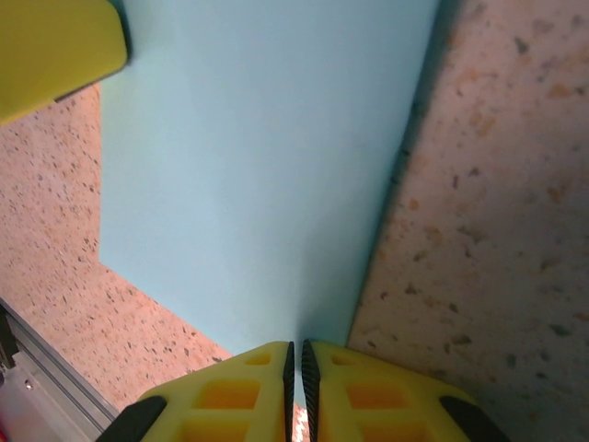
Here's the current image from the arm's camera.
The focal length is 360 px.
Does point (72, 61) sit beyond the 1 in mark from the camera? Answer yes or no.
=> Yes.
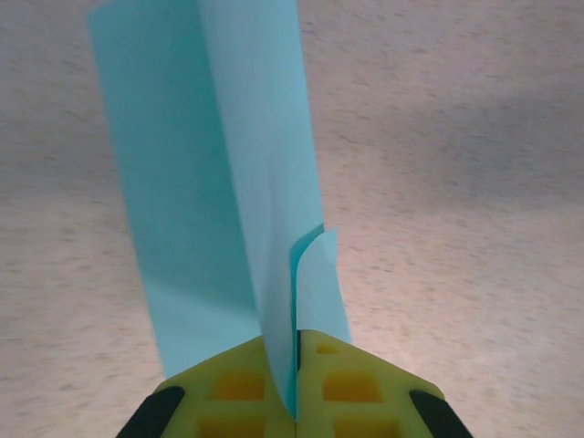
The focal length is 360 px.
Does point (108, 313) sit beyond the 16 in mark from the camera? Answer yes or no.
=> No.
